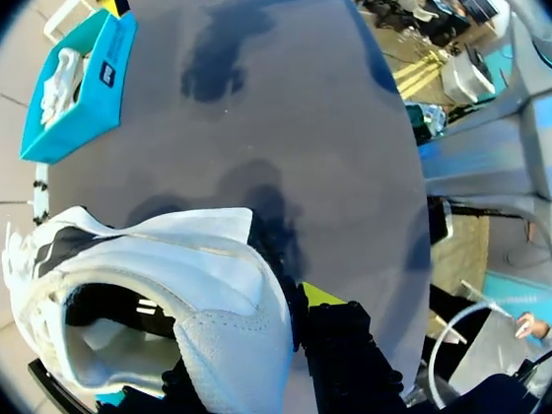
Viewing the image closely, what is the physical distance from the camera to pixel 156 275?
0.061m

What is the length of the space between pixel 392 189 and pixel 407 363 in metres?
0.534

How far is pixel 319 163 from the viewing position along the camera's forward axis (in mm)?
367

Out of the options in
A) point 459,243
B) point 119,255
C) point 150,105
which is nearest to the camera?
point 119,255

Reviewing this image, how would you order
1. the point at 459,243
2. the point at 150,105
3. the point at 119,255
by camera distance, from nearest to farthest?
the point at 119,255 → the point at 150,105 → the point at 459,243

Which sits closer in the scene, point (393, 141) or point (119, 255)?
point (119, 255)

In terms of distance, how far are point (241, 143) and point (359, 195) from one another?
9.43 inches

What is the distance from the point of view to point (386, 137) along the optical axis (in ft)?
1.235

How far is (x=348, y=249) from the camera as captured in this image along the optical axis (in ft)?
1.230

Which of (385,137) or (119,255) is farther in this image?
(385,137)

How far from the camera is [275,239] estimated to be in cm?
36.4

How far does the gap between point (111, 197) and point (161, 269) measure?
413 millimetres

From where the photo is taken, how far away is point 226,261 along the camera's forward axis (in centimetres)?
7.7

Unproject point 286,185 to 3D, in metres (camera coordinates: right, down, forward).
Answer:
(0.018, -0.037, 0.364)

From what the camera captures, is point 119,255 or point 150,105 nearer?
point 119,255

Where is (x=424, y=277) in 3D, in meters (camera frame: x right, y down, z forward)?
(0.358, 0.174, 0.392)

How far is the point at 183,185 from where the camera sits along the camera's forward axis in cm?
35.1

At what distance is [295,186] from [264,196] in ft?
0.185

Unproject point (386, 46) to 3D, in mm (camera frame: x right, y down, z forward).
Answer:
(915, -1343, 1171)

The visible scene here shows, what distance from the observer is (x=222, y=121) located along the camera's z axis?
1.159 feet

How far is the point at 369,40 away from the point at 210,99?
0.427 metres

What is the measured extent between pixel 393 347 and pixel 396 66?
5.952 ft

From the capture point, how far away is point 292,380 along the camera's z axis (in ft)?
1.222
